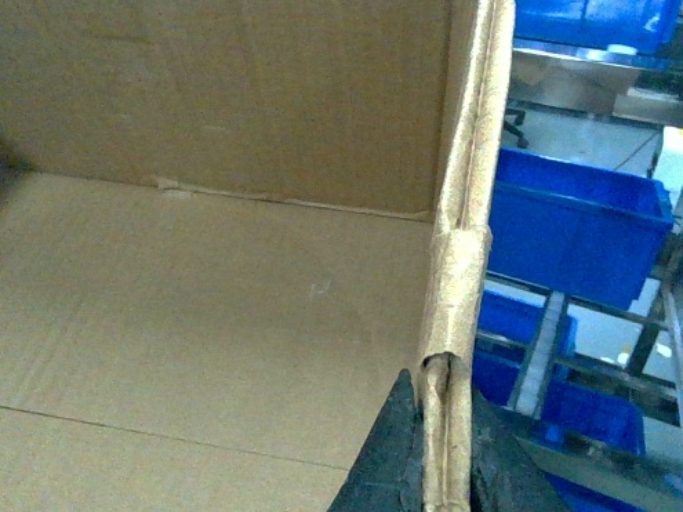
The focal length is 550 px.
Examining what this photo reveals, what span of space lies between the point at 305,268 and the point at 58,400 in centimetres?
14.0

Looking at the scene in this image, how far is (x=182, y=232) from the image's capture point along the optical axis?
338 millimetres

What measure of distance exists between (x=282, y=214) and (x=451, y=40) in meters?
0.158

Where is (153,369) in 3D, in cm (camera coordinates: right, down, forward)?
(-9.5, 5.8, 28.8)

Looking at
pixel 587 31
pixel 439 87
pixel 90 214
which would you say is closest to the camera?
pixel 439 87

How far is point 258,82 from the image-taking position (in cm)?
26.2

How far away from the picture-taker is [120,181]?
0.364 m

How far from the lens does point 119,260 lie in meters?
0.330

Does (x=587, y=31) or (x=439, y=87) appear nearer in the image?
(x=439, y=87)

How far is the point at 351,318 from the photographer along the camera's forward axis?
0.294 metres

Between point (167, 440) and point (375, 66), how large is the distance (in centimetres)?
19.7

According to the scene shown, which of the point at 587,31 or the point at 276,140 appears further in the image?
the point at 587,31

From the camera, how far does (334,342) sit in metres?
0.287

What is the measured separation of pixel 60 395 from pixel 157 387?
0.160 ft

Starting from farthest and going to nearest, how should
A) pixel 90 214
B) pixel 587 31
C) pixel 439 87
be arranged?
pixel 587 31, pixel 90 214, pixel 439 87

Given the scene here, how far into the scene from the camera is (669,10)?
58.9 centimetres

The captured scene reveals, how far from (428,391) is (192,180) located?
0.290 metres

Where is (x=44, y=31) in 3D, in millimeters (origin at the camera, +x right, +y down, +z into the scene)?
(-137, -104, 265)

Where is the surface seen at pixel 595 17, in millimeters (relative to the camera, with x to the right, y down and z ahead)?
(291, -274, 611)

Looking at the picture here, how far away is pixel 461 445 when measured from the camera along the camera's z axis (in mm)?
76

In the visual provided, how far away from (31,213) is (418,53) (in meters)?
0.266

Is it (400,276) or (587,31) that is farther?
(587,31)

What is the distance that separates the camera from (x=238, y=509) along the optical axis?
24.4 centimetres
